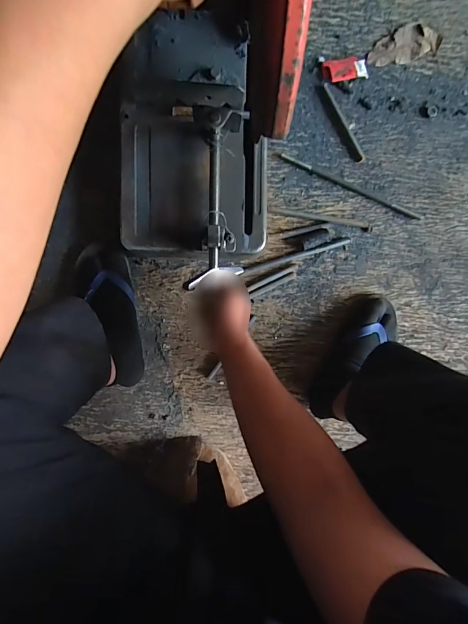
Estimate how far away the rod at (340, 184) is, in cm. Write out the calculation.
Opposite edges: (276, 154), (421, 219)
Real span ≈ 30.9 cm
Span in the image = sqrt((421 - 276)^2 + (219 - 154)^2) = 159 px
Focal length ≈ 340 px
Depth = focal length * real span / span in the image = 340 * 30.9 / 159 = 66.1 cm
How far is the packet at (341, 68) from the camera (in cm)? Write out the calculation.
Opposite edges: (321, 73), (366, 66)
Real span ≈ 8.6 cm
Span in the image = sqrt((366 - 321)^2 + (73 - 66)^2) = 46 px
Depth = focal length * real span / span in the image = 340 * 8.6 / 46 = 63.6 cm
